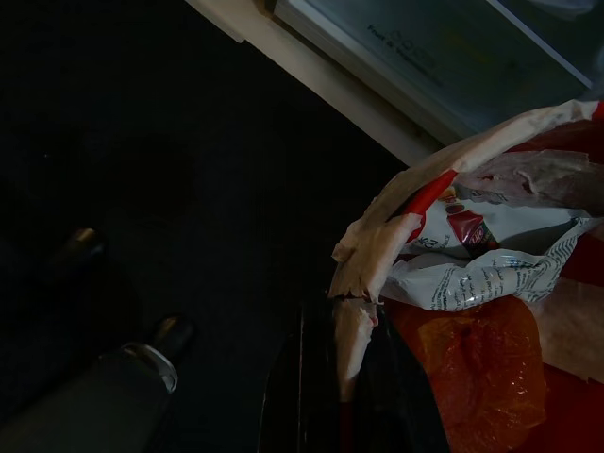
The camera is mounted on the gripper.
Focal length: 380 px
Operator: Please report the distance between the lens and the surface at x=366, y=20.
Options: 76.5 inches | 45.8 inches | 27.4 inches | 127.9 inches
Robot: 27.4 inches
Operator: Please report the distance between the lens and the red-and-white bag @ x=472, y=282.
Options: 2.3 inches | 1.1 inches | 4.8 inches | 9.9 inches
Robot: 4.8 inches
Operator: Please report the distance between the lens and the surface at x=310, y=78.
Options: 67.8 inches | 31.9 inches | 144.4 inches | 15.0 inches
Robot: 31.9 inches
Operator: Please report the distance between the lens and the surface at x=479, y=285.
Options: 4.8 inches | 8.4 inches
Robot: 4.8 inches
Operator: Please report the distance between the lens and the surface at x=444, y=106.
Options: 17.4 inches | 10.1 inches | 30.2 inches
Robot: 30.2 inches
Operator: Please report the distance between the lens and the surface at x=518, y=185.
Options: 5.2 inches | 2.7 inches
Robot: 5.2 inches
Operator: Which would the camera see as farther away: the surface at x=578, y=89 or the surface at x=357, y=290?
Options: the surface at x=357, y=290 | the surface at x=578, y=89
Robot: the surface at x=578, y=89
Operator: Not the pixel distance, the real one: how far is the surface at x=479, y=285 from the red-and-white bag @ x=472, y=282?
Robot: 0.1 inches
